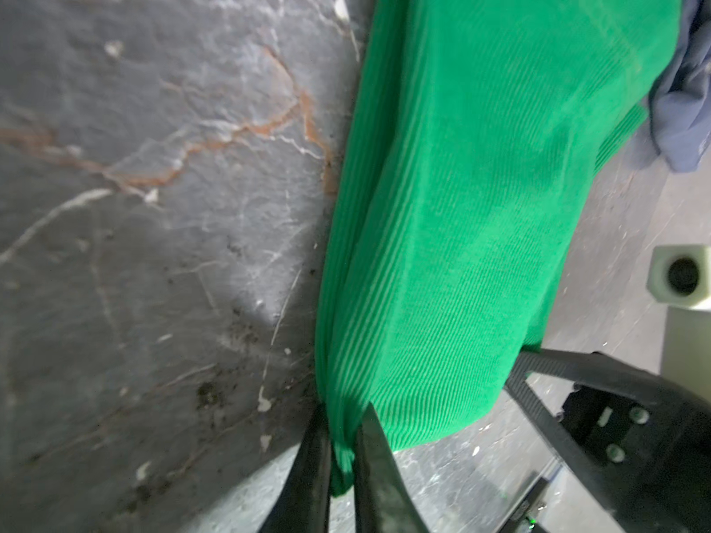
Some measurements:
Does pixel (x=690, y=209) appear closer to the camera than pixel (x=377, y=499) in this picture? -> No.
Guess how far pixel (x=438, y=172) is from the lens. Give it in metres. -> 0.084 metres.
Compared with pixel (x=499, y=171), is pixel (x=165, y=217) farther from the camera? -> No.
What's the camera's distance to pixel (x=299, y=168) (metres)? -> 0.069 metres.
